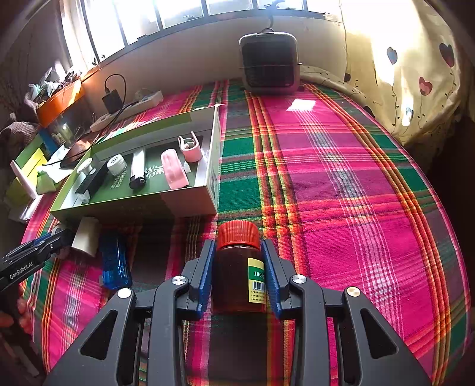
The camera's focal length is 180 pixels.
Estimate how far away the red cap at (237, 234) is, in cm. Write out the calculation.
Real size ≈ 2.6 cm
Edge pixels: (217, 234), (258, 234)
Size in pixels = 258 - 217 = 41 px
Depth = focal length * real size / size in pixels = 180 * 2.6 / 41 = 11.4 cm
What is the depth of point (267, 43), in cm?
24.0
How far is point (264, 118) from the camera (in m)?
0.253
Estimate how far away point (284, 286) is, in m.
0.073
